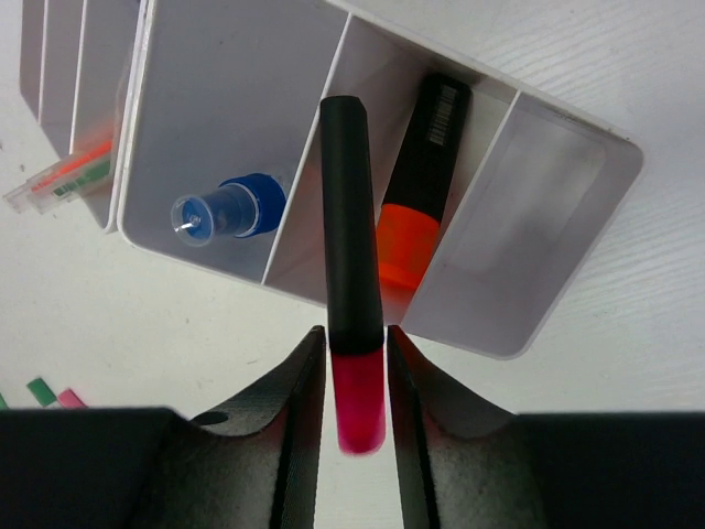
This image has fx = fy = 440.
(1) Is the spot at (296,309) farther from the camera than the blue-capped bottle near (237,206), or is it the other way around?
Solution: spot at (296,309)
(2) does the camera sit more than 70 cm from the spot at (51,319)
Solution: nope
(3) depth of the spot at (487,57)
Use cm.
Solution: 21.2
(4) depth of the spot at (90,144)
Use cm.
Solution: 17.4
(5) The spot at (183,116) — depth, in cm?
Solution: 14.1
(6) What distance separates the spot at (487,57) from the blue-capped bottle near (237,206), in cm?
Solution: 14.9
